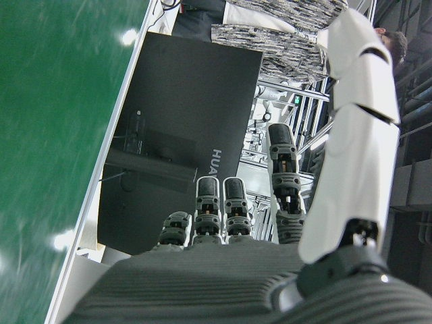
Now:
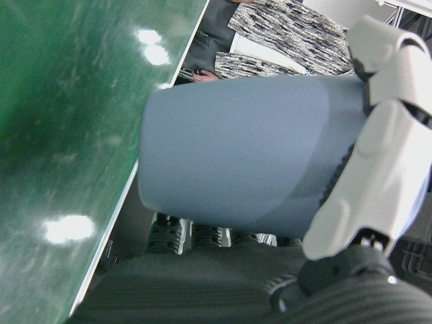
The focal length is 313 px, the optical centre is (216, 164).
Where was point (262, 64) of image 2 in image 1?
[255, 30]
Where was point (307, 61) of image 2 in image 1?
[293, 19]
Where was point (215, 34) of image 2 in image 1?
[206, 7]
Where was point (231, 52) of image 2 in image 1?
[224, 23]
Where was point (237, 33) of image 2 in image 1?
[227, 2]
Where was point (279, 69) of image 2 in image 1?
[271, 32]
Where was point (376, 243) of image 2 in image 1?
on the gripper
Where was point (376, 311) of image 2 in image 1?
on the gripper
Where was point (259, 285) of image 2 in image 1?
on the gripper
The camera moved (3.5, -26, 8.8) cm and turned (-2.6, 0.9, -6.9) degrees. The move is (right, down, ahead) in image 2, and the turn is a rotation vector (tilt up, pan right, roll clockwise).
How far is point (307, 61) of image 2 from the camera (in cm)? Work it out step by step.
Same point in image 1: (293, 19)
Lens distortion: small
Corrected for the turn = (293, 19) rotated by (2.6, -0.9, 6.9) degrees = (307, 12)
Shift in y = 12 - 61 = -49 px
Pixels from centre = 12 - 164 = -152 px
Depth = (focal length * move down - pixels from centre * move ahead) / shift = (313 * (-26) - (-152) * 8.8) / (-49) = (-8138 - (-1337.6)) / (-49) = -6800.4 / (-49) = 138.8 cm
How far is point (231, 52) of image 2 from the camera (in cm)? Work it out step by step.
Same point in image 1: (224, 23)
Lens distortion: small
Corrected for the turn = (224, 23) rotated by (2.6, -0.9, 6.9) degrees = (237, 7)
Shift in y = 7 - 52 = -45 px
Pixels from centre = 7 - 164 = -157 px
Depth = (focal length * move down - pixels from centre * move ahead) / shift = (313 * (-26) - (-157) * 8.8) / (-45) = (-8138 - (-1381.6)) / (-45) = -6756.4 / (-45) = 150.1 cm
